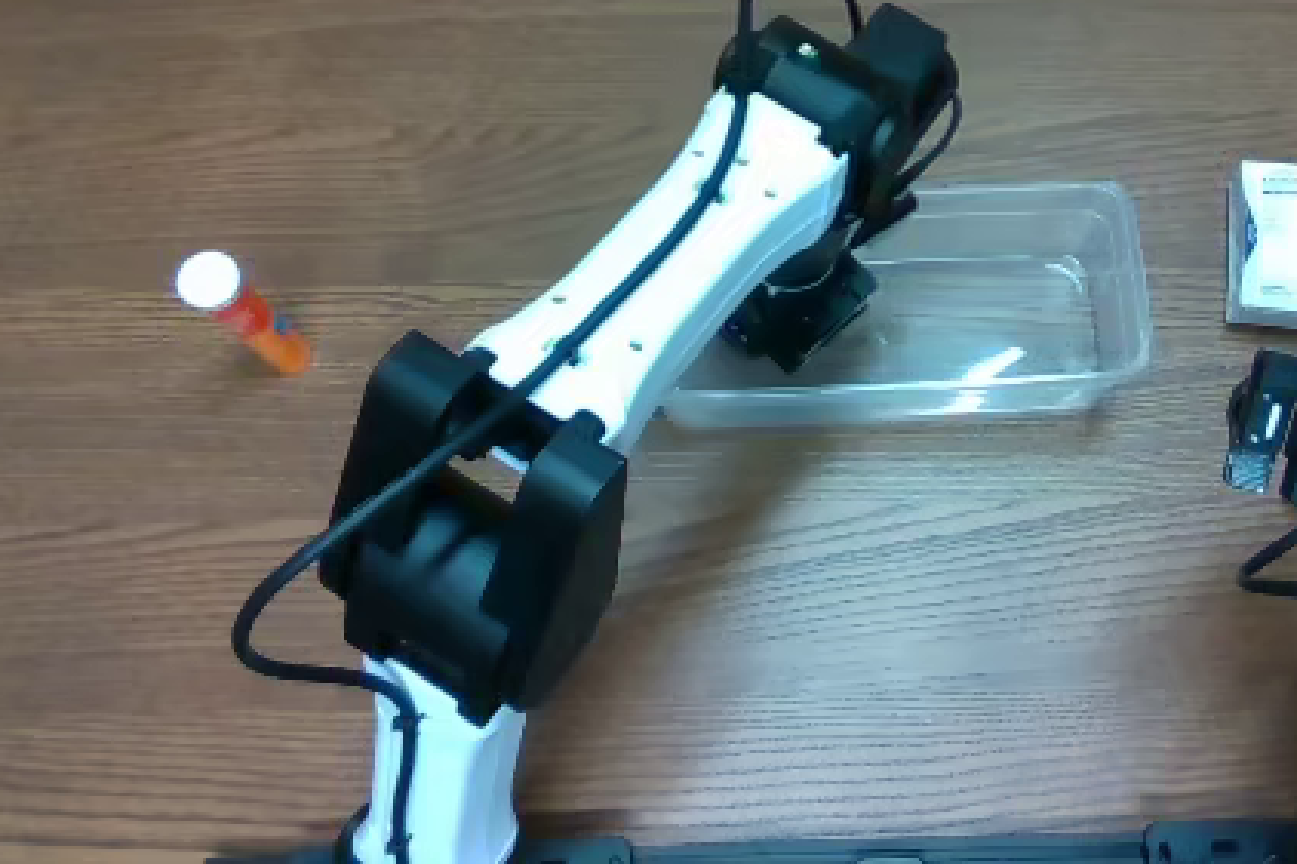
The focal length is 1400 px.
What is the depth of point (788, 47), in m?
0.598
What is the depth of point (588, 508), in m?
0.454
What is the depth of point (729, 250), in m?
0.532
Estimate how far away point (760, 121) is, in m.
0.570
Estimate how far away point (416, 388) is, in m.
0.469
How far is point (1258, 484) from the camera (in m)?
0.663
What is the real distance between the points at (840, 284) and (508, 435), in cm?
30.0
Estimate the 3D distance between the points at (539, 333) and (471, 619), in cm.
10.3
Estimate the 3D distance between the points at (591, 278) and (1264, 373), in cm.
32.4
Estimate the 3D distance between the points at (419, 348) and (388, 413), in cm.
2.4
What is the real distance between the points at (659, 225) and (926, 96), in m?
0.216
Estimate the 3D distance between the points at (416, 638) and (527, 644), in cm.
4.9
